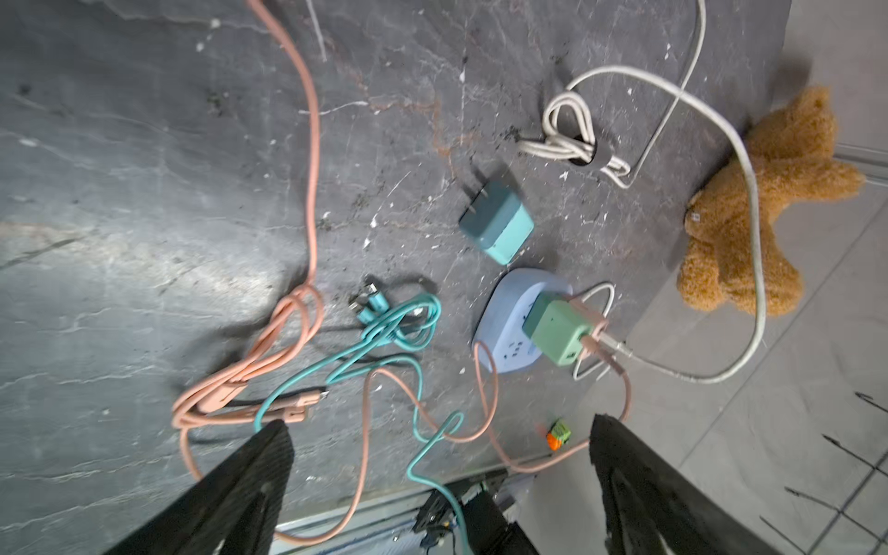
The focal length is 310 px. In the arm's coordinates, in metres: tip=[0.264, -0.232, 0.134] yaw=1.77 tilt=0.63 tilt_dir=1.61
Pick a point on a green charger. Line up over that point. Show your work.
Green charger: at (553, 327)
Spot straight below the gripper: (319, 263)
Offset right in the image ≈ 0.157 m
Offset up in the image ≈ -0.086 m
Image right, in the arm's axes = (cos(yaw), sin(yaw)) = (cos(1.77), sin(1.77)) = (-0.198, 0.980)
Image up, in the arm's axes = (-sin(yaw), cos(yaw)) = (-0.980, -0.198)
Move = offset right × image right + offset up × image up = 0.157 × (-0.198, 0.980) + (-0.086) × (-0.980, -0.198) = (0.053, 0.171) m
Target = tip + move = (0.264, -0.232) + (0.053, 0.171) = (0.317, -0.061) m
Length of the move = √(0.053² + 0.171²) = 0.179 m
Lined up to begin with (within 0.02 m)? 0.179 ≥ 0.02, so no
